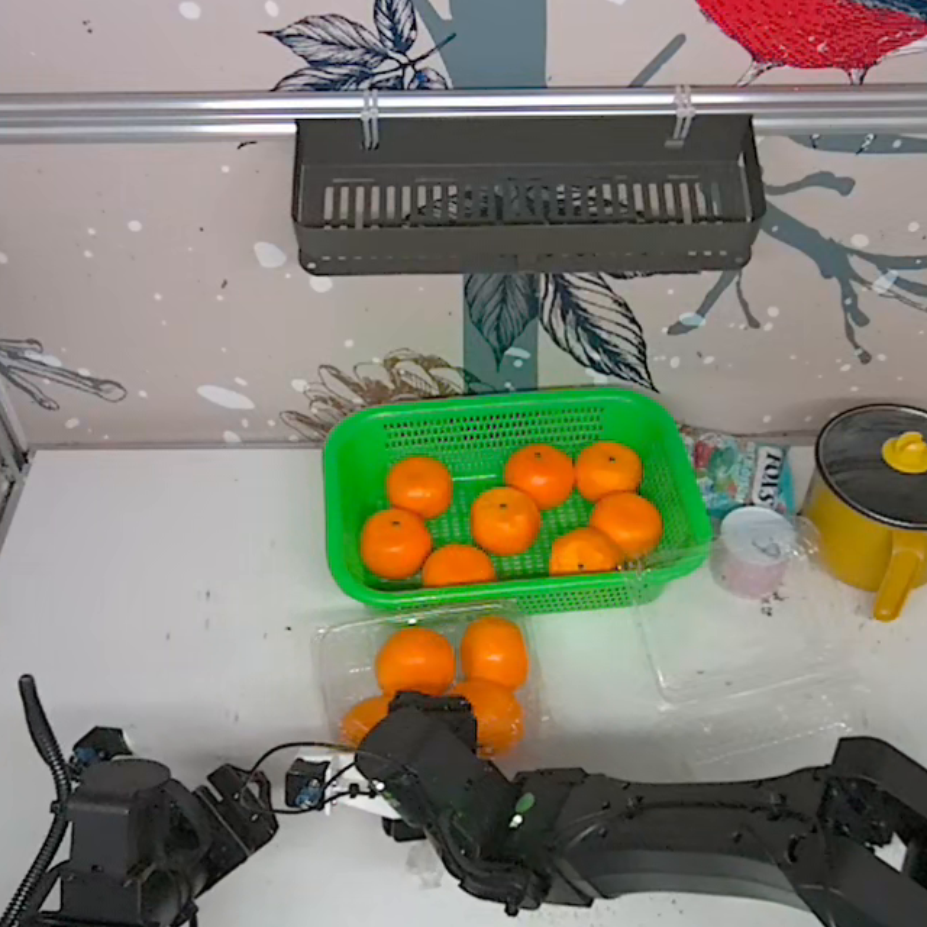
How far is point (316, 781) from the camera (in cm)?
78.6
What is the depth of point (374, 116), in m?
0.916
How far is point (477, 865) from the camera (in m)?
0.684
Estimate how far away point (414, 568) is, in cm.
107.4
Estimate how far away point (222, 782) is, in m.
0.804
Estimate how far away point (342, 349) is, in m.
1.179
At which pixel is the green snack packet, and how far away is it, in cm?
(740, 470), 116.0 cm
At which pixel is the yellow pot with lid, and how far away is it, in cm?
(895, 487), 102.6 cm
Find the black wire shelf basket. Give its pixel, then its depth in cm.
(384, 196), 107.8 cm
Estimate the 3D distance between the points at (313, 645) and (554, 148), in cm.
50.0
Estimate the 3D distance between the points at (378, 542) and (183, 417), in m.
0.338
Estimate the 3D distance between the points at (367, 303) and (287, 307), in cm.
8.6
